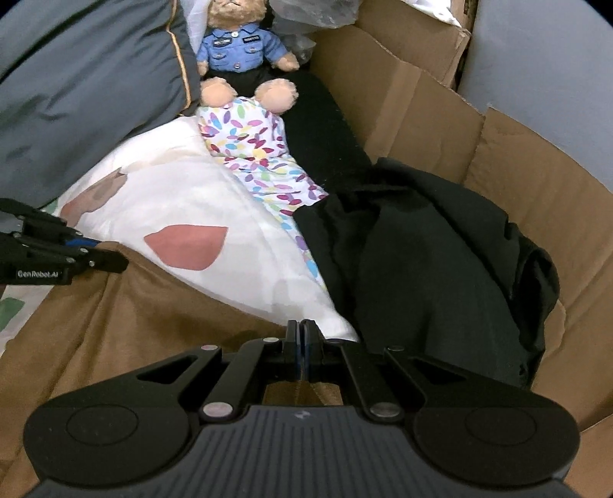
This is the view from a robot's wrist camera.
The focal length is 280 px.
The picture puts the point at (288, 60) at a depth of 0.41 meters.
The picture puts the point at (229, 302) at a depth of 0.23 meters.
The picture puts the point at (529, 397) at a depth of 0.05 meters.
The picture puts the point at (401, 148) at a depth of 0.33 meters.
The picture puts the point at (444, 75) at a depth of 0.23 meters.
